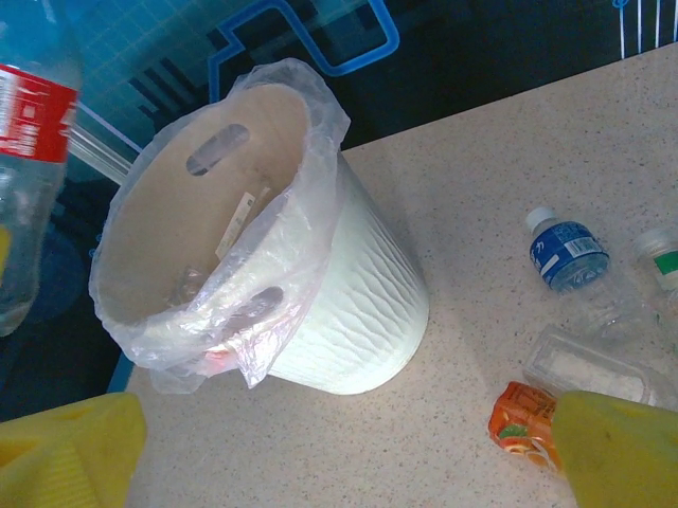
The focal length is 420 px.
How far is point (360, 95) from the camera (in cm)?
67.5
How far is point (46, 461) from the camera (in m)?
0.064
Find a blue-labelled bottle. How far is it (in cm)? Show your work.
Pixel: (568, 256)
Endpoints: (538, 208), (626, 341)
Size in pixels = √((626 - 538)² + (341 - 208)²) = 159 px
True size ≈ 16.2 cm
Depth = focal length × true size / size in pixels = 420 × 16.2 / 159 = 42.8 cm
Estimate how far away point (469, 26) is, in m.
0.552
